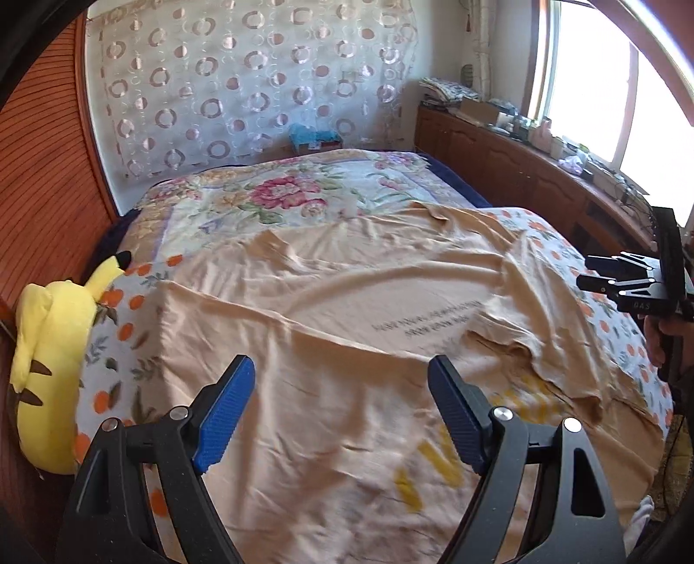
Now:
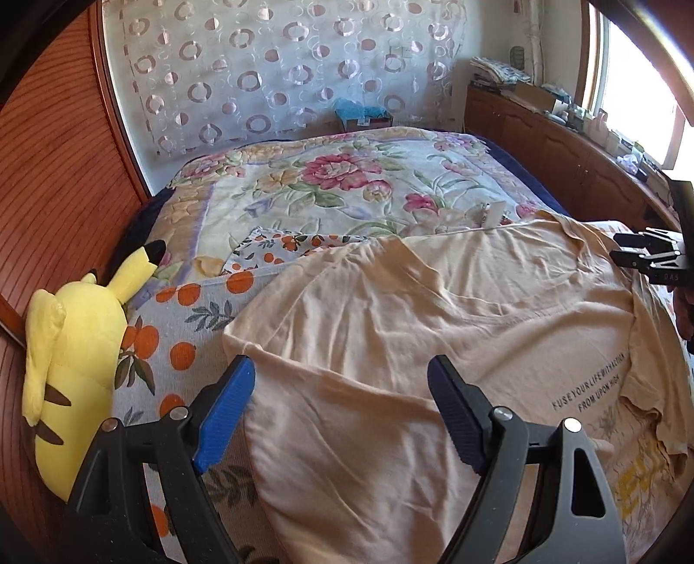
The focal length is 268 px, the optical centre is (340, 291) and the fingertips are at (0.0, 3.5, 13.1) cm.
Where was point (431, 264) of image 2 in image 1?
[290, 241]
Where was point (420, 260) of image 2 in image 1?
[280, 239]
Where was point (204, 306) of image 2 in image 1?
[152, 274]
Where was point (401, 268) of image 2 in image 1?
[267, 245]
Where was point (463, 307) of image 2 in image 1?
[307, 265]
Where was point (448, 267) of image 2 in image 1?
[304, 243]
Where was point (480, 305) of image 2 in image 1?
[321, 264]
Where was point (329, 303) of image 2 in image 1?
[221, 266]
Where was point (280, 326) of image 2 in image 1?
[192, 279]
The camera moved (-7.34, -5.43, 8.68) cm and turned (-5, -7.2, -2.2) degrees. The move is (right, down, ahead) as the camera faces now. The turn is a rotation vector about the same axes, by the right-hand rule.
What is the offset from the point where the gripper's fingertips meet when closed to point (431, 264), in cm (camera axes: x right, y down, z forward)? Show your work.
Same point in image 1: (290, 241)
Lens distortion: small
Without the rotation = (290, 241) rotated by (5, 7.2, 2.2) degrees = (326, 216)
Parallax in x = 326 − 431 = -105 px
Pixels from centre = 326 − 340 = -14 px
Depth = (focal length × move right − pixels from centre × move ahead) / parallax = (268 × (-7.34) − (-14) × 8.68) / (-105) = (-1967.12 − (-121.52)) / (-105) = -1845.6 / (-105) = 17.6 cm
Right of the camera ≈ 6.3 cm
Down from the camera ≈ -1.9 cm
Offset = (right, down, depth) − fingertips = (6.3, -1.9, 17.6) − (0.0, 3.5, 13.1) = (6.3, -5.4, 4.5) cm
Would closing now pinch that exact spot? no
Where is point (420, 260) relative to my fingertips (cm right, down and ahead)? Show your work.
Same point in image 1: (280, 239)
Lens distortion: small
Without the rotation = (280, 239) rotated by (5, 7.2, 2.2) degrees = (316, 214)
Parallax in x = 316 − 420 = -104 px
Pixels from centre = 316 − 340 = -24 px
Depth = (focal length × move right − pixels from centre × move ahead) / parallax = (268 × (-7.34) − (-24) × 8.68) / (-104) = (-1967.12 − (-208.32)) / (-104) = -1758.8 / (-104) = 16.9 cm
Right of the camera ≈ 5.2 cm
Down from the camera ≈ -2.0 cm
Offset = (right, down, depth) − fingertips = (5.2, -2.0, 16.9) − (0.0, 3.5, 13.1) = (5.2, -5.5, 3.8) cm
Would closing now pinch that exact spot? no
